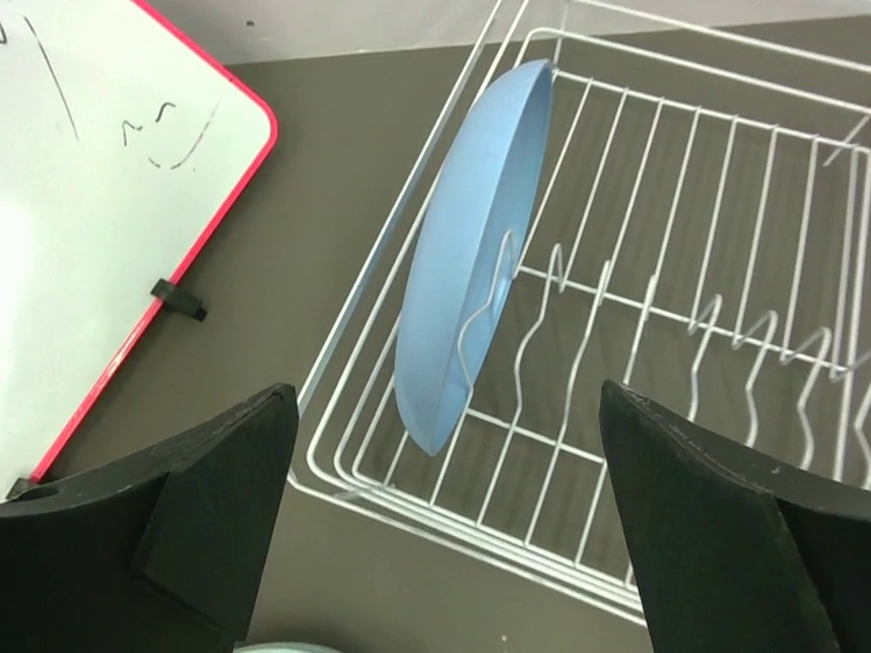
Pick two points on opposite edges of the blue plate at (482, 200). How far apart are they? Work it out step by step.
Actual span ≈ 16.4 cm
Opposite edges: (410, 434), (526, 62)
Apparent span = √((526 − 410)² + (434 − 62)²) = 390 px
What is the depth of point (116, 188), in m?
0.352
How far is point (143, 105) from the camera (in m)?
0.363
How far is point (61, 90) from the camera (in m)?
0.336
